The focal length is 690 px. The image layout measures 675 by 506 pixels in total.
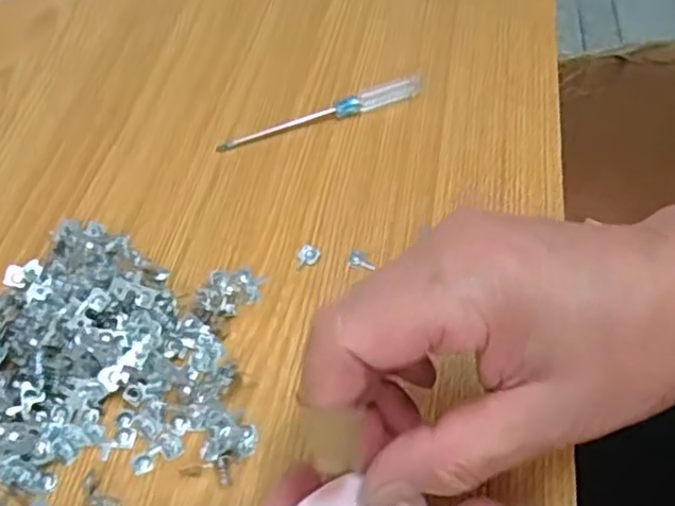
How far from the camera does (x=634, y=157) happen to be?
102.8 centimetres

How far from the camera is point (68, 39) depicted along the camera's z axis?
0.462m

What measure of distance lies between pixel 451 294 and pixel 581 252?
0.044 m

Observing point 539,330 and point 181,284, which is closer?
point 539,330

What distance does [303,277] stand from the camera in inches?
12.96

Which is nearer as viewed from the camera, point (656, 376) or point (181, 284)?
point (656, 376)

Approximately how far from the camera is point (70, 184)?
1.231 feet

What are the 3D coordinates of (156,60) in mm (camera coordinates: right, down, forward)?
(-114, -122, 442)

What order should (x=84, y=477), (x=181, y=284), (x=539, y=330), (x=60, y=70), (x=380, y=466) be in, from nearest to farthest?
(x=539, y=330) < (x=380, y=466) < (x=84, y=477) < (x=181, y=284) < (x=60, y=70)

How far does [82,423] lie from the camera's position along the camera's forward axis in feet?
0.942

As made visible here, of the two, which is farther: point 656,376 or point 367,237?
point 367,237

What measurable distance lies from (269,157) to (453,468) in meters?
0.225

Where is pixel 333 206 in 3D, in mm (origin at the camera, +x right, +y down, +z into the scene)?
(-2, -24, 356)

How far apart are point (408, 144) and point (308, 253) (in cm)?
9.6

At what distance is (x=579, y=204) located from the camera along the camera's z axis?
3.538ft

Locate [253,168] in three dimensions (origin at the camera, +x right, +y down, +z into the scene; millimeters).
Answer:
(-45, -46, 377)

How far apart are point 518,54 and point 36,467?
1.141ft

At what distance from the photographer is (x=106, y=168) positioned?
0.383m

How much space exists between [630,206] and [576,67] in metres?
0.274

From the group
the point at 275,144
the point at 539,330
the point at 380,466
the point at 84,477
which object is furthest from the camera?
the point at 275,144

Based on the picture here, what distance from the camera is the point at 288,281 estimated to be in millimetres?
329

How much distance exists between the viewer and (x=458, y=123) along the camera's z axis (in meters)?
0.396

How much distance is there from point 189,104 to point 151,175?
0.061 meters
